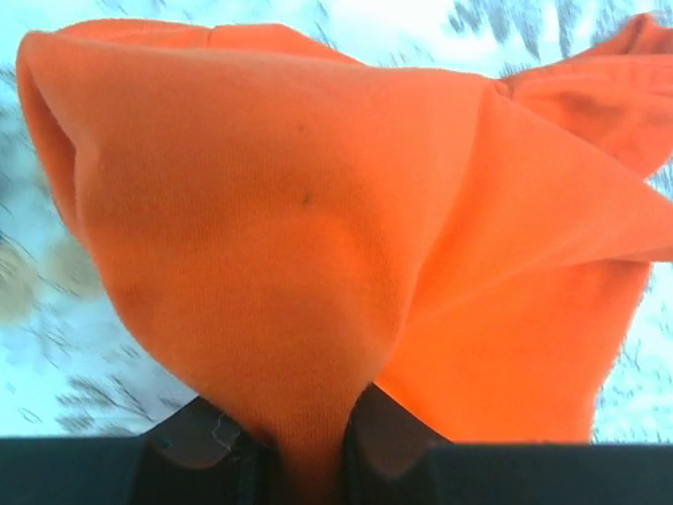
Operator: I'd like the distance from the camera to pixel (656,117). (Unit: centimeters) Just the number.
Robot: 20.5
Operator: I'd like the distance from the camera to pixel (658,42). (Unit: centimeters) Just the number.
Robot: 21.0
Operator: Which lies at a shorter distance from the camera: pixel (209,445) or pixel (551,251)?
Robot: pixel (209,445)
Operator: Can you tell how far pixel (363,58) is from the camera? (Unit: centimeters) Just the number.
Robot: 20.9
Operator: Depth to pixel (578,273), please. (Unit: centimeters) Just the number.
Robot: 21.0
